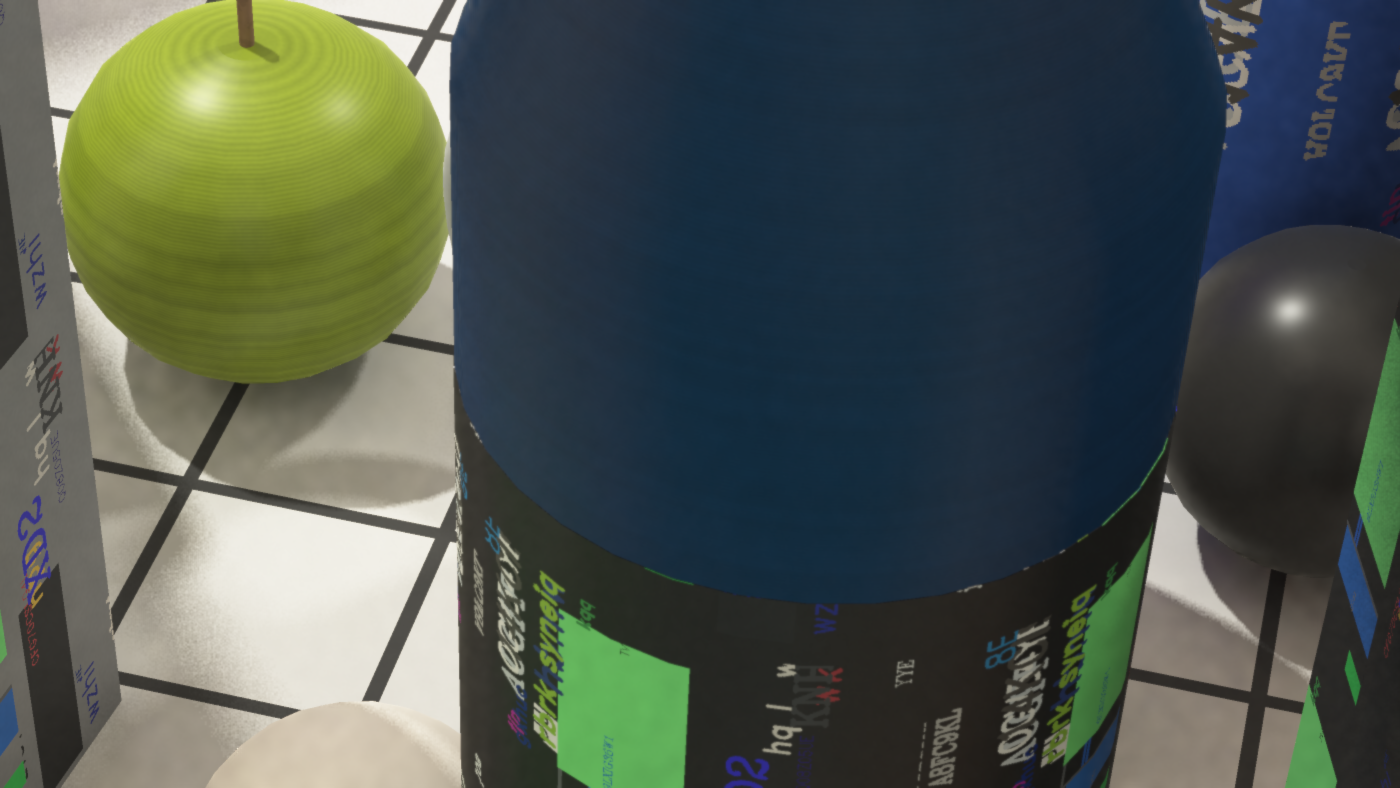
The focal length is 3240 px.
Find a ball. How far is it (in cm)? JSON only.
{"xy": [1284, 391], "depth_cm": 49.6}
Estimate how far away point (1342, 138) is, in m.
0.527
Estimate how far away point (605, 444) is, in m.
0.308
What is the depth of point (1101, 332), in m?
0.301
